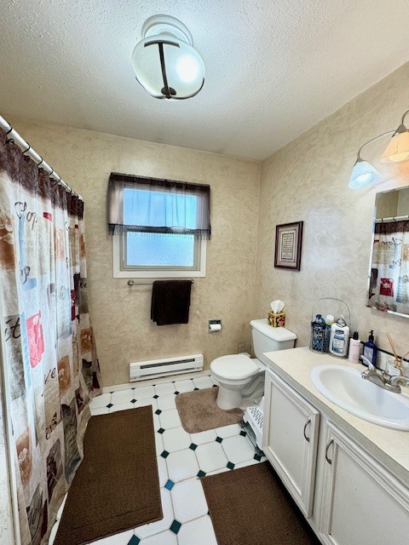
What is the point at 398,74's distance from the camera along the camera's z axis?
114 centimetres

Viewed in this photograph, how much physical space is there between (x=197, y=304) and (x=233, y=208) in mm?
1105

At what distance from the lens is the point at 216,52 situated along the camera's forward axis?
1.09m

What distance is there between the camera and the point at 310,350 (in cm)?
147

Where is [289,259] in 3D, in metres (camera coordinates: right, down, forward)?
(0.76, -0.12, 1.92)

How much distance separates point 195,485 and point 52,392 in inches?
39.7

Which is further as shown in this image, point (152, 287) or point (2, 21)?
point (152, 287)

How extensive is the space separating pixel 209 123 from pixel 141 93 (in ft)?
1.77

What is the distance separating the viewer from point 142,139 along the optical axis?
1.98 m

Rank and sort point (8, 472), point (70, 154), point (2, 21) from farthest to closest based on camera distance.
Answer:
1. point (70, 154)
2. point (2, 21)
3. point (8, 472)

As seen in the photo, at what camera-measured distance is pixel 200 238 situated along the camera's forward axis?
223cm

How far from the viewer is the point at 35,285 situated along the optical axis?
38.4 inches

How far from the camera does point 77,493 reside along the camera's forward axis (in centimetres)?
125

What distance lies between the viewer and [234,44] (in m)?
1.05

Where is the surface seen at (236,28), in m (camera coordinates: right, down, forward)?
(0.15, -1.11, 0.98)

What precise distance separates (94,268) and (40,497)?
1483 mm

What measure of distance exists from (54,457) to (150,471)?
0.58 metres

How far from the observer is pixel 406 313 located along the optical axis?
112 cm

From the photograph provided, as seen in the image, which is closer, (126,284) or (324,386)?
(324,386)

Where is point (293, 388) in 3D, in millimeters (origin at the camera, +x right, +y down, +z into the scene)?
(481, 628, 1159)

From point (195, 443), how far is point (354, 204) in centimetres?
199

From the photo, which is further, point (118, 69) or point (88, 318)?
point (88, 318)

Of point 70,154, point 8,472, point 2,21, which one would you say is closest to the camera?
point 8,472
